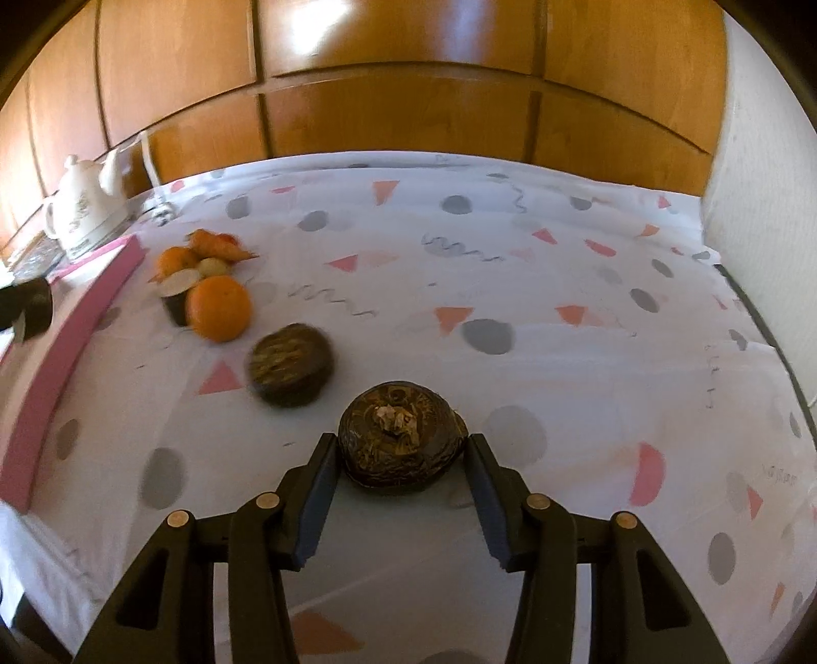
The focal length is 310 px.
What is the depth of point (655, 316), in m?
0.187
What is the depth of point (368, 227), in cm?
25.8
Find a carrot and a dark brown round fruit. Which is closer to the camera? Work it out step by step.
Carrot: pixel (208, 245), depth ≈ 19.4 cm
Dark brown round fruit: pixel (401, 434), depth ≈ 10.0 cm
Compare the depths: 10.0 < 19.4
Closer to the camera: dark brown round fruit
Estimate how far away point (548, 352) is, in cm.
16.2
